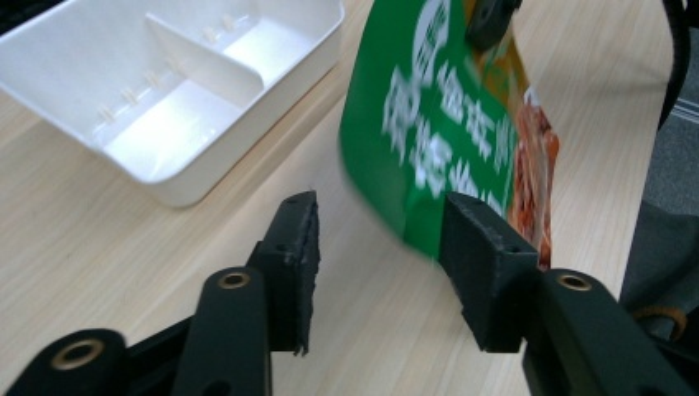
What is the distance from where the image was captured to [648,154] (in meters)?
0.295

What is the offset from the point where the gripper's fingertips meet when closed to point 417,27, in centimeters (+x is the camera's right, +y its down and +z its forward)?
(1.5, -6.8, 1.3)

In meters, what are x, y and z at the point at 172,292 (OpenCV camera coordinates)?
(-0.120, 0.064, 0.241)

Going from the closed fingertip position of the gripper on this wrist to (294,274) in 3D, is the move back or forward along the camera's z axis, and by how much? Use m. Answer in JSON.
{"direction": "back", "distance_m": 0.044}

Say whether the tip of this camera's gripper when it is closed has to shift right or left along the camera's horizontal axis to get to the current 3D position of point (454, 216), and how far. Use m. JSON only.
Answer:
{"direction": "right", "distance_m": 0.018}

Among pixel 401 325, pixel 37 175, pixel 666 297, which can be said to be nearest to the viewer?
pixel 401 325

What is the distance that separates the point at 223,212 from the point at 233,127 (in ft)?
0.211

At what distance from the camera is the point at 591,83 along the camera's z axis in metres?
0.335

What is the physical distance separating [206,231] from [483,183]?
0.645 ft

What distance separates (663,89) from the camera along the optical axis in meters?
0.330

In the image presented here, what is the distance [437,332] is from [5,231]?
0.319 metres

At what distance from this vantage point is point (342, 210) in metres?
0.272

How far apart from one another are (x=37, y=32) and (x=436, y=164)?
28.8 centimetres

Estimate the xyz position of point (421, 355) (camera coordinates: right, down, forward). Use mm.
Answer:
(44, 98, 222)

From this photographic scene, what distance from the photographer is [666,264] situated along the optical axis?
0.342 meters

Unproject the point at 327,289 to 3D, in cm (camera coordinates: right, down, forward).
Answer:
(-1.5, 6.2, 24.3)

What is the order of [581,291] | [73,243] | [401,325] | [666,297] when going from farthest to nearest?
1. [666,297]
2. [73,243]
3. [401,325]
4. [581,291]

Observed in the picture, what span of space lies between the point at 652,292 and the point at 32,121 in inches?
22.86

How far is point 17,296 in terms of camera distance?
241 millimetres

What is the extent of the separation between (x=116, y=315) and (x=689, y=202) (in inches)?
57.16

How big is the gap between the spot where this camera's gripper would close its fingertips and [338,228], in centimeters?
15.3

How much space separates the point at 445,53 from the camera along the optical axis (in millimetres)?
142

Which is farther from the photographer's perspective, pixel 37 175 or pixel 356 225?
pixel 37 175

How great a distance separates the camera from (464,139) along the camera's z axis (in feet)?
0.502

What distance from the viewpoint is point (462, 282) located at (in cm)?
9.1

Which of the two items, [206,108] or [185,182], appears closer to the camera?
[185,182]

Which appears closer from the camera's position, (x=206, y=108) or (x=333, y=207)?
(x=333, y=207)
